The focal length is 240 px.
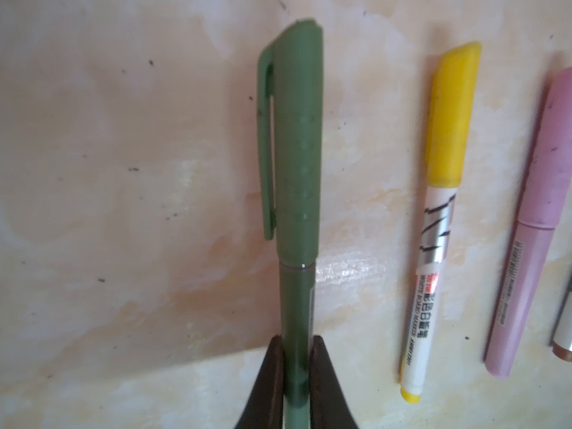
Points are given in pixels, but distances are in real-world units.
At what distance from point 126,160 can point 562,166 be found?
0.16 meters

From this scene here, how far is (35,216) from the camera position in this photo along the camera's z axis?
0.251 feet

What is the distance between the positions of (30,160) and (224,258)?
2.44 inches

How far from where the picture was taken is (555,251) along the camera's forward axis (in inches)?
4.66

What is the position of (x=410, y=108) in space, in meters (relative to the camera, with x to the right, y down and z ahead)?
(0.046, -0.037, 0.087)

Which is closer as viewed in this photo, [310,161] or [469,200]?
[310,161]

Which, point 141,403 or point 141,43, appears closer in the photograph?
point 141,43

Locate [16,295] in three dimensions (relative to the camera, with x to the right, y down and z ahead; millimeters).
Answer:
(-87, 24, 82)

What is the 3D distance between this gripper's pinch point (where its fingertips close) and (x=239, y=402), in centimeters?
4.0

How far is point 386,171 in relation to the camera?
0.09 metres

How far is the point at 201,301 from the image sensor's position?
0.09 metres

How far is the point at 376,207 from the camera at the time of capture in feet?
0.31

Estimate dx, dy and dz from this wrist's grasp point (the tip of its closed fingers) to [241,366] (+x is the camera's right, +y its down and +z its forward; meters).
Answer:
(-0.022, 0.011, 0.009)

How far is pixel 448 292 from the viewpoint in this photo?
0.11 meters

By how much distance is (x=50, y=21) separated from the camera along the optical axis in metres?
0.07

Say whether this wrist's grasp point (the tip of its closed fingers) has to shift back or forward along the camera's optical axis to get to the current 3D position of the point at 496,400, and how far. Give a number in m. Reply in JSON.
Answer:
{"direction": "forward", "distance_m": 0.047}

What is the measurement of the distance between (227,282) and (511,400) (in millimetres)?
189

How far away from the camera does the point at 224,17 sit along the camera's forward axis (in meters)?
0.07

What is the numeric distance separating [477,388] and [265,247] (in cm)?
15.0

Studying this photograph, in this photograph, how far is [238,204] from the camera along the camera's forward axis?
0.281 feet

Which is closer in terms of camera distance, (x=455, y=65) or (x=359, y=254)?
(x=455, y=65)

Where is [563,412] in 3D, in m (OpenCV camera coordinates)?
(0.189, 0.126, 0.159)

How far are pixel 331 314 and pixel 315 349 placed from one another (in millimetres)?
24

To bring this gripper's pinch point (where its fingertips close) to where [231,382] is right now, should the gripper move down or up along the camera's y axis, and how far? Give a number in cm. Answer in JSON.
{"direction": "down", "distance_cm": 1.8}

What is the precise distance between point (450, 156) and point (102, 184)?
11.6 cm
